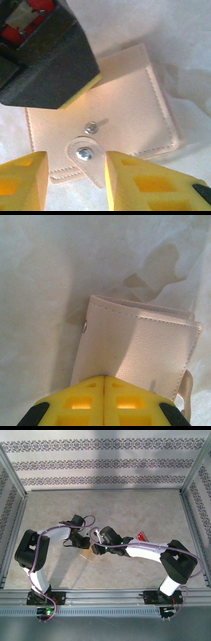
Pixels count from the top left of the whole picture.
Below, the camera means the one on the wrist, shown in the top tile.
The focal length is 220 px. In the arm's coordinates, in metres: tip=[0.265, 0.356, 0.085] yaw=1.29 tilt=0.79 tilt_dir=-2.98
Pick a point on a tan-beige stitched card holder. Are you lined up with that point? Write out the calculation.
Tan-beige stitched card holder: at (123, 105)
Spot straight below the gripper: (117, 151)
Gap right in the image ≈ 0.006 m
Gap up in the image ≈ 0.032 m
Image right, in the arm's axes = (cos(yaw), sin(yaw)) = (cos(1.29), sin(1.29)) = (0.277, 0.961)
Image up, in the arm's axes = (-sin(yaw), cos(yaw)) = (-0.961, 0.277)
Move = gap right × image right + gap up × image up = 0.006 × (0.277, 0.961) + 0.032 × (-0.961, 0.277) = (-0.029, 0.015) m
New position = tip + move = (0.265, 0.356) + (-0.029, 0.015) = (0.236, 0.371) m
Distance to move = √((-0.029)² + 0.015²) = 0.033 m
Lined up (within 0.02 m)? 0.033 ≥ 0.02, so no
